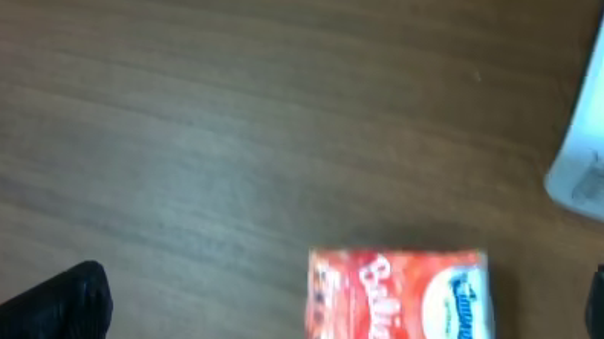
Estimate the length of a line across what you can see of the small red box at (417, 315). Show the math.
Actual size: about 7.1 cm
Edge pixels: (306, 315), (493, 315)
Apparent size = 493 - 306 = 187 px
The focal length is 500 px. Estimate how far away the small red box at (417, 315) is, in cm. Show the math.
Distance from the camera = focal length * actual size / apparent size = 500 * 7.1 / 187 = 19.0 cm
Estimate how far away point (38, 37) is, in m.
0.323
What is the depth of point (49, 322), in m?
0.076
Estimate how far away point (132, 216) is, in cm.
25.9
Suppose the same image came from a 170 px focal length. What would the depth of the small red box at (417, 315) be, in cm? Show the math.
Distance from the camera = focal length * actual size / apparent size = 170 * 7.1 / 187 = 6.5 cm
